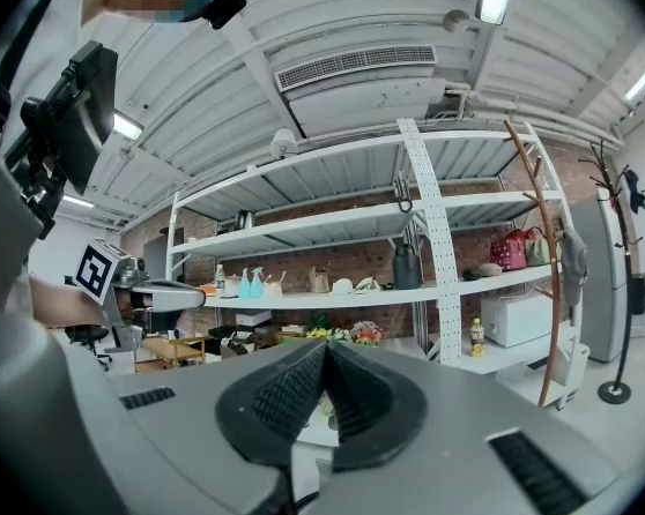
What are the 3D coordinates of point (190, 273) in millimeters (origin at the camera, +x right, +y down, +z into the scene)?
(-1806, 216, 2099)

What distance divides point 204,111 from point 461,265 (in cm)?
293.1

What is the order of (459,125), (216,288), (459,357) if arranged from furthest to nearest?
(459,125) > (216,288) > (459,357)

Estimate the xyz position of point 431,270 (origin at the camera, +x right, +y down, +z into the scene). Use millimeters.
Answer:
(903, 113, 1310)

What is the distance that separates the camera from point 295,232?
1141 millimetres

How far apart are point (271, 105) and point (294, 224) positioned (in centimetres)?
154.0

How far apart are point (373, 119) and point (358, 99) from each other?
0.282 meters

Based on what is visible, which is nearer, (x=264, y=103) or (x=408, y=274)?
(x=408, y=274)

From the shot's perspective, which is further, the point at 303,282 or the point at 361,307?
the point at 303,282

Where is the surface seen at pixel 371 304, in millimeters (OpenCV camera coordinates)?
(224, 216, 777)

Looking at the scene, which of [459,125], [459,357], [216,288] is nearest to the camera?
[459,357]

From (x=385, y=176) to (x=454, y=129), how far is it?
3.778ft

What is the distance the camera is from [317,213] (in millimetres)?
1623

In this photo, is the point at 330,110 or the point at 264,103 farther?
the point at 264,103

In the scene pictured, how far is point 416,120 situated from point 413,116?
56mm

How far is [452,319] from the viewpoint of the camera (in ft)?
2.183

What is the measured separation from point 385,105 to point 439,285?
157.1cm

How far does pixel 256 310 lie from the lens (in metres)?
1.609

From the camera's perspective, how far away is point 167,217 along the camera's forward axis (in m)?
2.472

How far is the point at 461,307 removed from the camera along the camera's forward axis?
119.5 centimetres

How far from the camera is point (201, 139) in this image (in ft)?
5.668

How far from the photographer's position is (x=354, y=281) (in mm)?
1475

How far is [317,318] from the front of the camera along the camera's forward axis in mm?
1228
